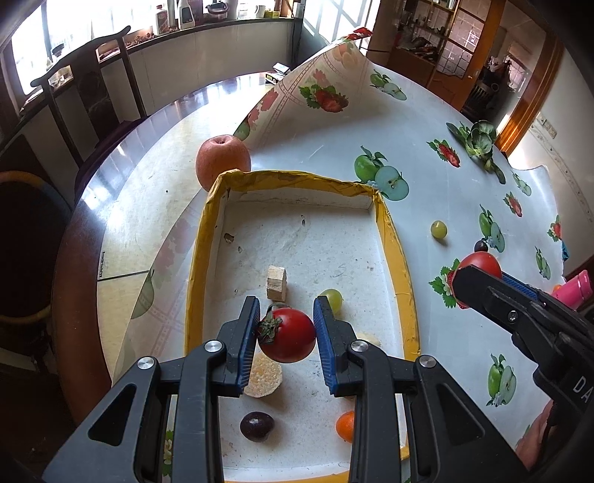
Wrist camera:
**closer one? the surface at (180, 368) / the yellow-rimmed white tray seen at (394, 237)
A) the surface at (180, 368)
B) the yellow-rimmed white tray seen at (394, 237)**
A)

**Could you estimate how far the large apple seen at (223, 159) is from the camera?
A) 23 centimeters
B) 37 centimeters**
A)

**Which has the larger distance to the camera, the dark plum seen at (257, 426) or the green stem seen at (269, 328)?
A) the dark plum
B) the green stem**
A)

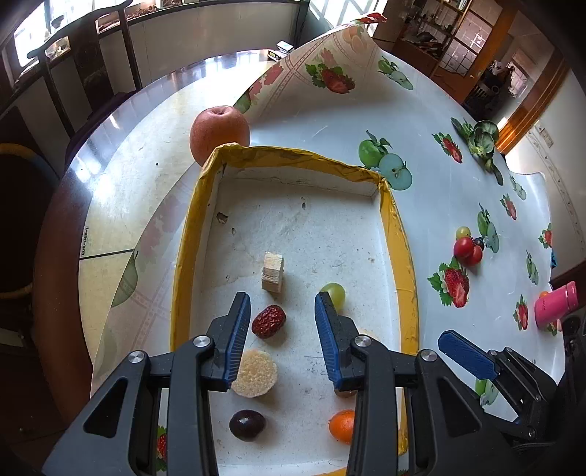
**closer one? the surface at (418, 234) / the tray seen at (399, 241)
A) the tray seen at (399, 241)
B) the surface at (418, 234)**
A)

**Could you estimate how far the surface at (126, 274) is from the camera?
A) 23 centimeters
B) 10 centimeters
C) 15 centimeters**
C)

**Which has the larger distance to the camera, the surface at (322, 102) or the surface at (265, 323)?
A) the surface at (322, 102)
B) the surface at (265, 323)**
A)

